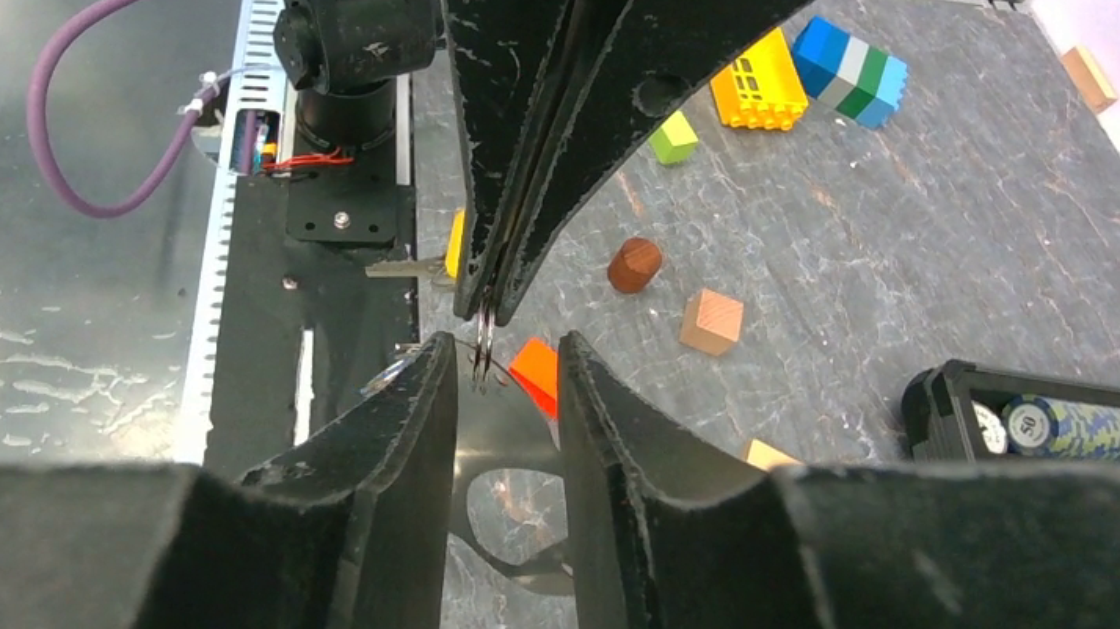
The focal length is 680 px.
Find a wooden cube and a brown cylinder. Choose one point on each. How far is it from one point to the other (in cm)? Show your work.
Wooden cube: pixel (714, 312), depth ≈ 44.4 cm
Brown cylinder: pixel (636, 264), depth ≈ 44.8 cm
Offset across the image ≈ 6.0 cm
Depth offset = 44.8 - 44.4 = 0.4 cm
Distance = √(offset across the image² + depth offset²) = √(6.0² + 0.4²) = 6.0 cm
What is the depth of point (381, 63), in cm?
37.8
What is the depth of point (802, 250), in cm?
52.4
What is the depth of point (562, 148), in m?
0.116
